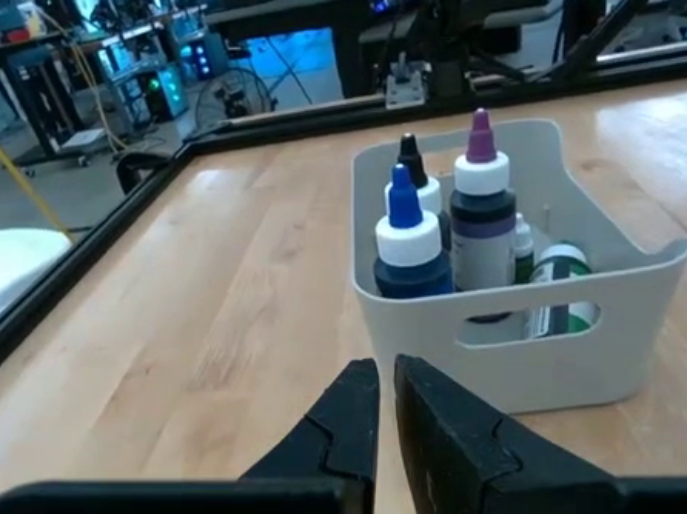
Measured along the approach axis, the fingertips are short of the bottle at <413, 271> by 107 mm.
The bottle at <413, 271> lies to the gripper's right.
